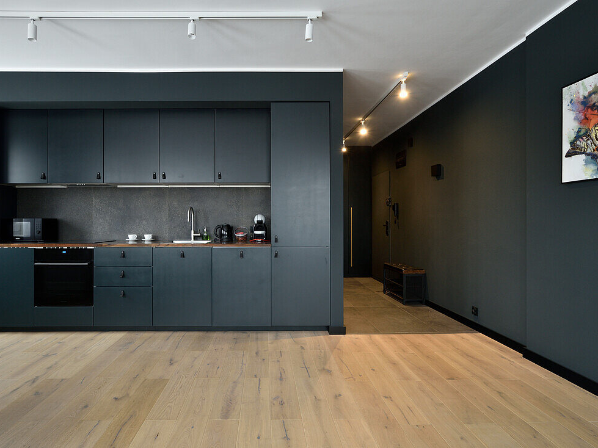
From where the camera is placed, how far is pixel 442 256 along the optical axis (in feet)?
15.9

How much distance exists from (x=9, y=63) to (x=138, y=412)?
3.68m

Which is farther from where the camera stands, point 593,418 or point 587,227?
point 587,227

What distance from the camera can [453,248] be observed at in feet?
14.9

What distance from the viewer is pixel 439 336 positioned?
3.83 meters

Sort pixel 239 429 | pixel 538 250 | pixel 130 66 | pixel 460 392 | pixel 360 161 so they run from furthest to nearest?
pixel 360 161 > pixel 130 66 > pixel 538 250 > pixel 460 392 > pixel 239 429

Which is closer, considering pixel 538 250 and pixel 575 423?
pixel 575 423

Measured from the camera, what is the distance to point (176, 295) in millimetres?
3845

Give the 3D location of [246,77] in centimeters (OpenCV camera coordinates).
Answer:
(-56, -156, 384)

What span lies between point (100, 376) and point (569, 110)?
4007 mm

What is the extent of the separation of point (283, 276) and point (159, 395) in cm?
175

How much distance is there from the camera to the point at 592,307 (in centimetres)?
258

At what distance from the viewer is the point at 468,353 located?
3315 millimetres

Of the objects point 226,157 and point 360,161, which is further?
point 360,161

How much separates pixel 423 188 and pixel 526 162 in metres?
2.18

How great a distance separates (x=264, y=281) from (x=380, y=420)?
198 centimetres

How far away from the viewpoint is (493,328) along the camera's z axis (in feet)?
12.3

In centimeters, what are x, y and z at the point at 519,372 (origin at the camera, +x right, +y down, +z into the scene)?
(171, 115, 291)

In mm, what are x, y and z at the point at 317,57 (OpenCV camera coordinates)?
(177, -1640, 3596)

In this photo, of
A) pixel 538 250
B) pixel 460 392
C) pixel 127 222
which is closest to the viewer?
pixel 460 392

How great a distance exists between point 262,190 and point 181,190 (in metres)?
1.04

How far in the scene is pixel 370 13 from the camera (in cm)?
287

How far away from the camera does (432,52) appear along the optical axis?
355 centimetres
